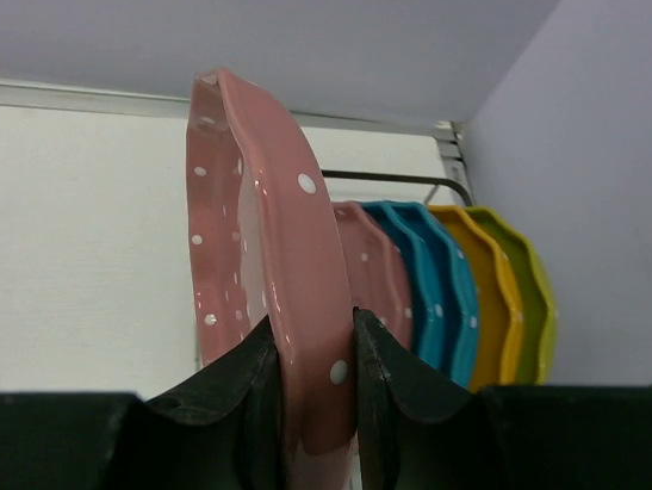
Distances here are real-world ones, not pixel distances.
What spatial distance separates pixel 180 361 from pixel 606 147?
453 mm

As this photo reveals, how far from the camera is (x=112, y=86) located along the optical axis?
0.55m

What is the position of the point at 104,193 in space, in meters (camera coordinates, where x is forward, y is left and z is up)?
(0.474, 0.226, 0.052)

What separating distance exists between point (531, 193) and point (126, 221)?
0.45 metres

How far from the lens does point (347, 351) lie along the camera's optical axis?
0.12 metres

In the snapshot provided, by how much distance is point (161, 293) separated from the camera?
441mm

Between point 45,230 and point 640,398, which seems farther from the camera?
point 45,230

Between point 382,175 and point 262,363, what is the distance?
355 mm

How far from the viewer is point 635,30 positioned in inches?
16.86

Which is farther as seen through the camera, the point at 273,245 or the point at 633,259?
the point at 633,259

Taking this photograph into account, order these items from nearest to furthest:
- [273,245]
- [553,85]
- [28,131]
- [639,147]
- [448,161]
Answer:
[273,245] < [639,147] < [28,131] < [553,85] < [448,161]

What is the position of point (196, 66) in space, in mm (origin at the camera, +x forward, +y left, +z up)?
(533, 148, 204)

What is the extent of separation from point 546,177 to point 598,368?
214mm

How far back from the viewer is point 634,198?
42.9cm

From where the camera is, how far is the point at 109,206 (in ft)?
1.53

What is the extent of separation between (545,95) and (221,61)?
37.1 centimetres

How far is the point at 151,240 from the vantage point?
18.26 inches

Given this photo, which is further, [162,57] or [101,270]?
[162,57]

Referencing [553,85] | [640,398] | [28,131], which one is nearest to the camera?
[640,398]

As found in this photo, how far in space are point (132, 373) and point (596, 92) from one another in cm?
51.6

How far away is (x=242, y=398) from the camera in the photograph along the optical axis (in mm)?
73

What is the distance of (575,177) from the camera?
0.50 m

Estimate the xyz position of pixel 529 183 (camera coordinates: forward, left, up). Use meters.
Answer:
(0.562, -0.243, 0.074)
